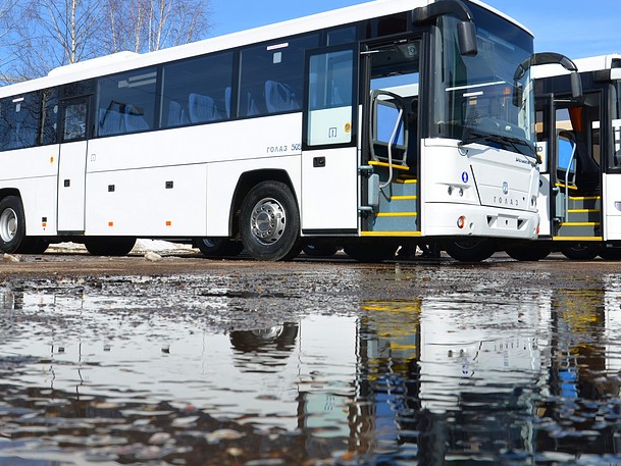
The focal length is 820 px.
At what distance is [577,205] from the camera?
14.4 m

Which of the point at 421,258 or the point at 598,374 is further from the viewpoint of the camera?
the point at 421,258

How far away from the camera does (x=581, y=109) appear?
14596mm

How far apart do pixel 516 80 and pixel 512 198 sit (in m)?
1.68

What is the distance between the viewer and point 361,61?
1073cm

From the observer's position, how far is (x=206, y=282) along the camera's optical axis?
6431 mm

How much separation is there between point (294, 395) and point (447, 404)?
1.22 ft

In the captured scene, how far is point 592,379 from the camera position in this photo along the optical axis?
232 cm

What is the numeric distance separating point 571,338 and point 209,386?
1757mm

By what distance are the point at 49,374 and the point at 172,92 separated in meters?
11.3

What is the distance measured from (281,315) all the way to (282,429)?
246cm

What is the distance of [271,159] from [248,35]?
2045 mm

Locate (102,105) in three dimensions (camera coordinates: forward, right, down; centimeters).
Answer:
(1450, -370, -227)

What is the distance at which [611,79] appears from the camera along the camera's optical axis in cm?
1408

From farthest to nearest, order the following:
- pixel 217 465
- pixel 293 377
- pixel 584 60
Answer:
pixel 584 60, pixel 293 377, pixel 217 465

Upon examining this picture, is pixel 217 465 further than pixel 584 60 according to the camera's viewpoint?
No

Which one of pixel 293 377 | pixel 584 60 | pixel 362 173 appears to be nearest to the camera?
pixel 293 377

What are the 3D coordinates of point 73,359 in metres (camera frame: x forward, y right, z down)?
(2.58, -0.74, 0.40)

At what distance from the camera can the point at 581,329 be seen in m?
3.58

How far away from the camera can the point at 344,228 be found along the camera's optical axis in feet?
35.1

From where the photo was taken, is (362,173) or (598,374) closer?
(598,374)

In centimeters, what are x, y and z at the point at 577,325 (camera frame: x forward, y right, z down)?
(375, 121, 42)

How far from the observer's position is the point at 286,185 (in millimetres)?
11406
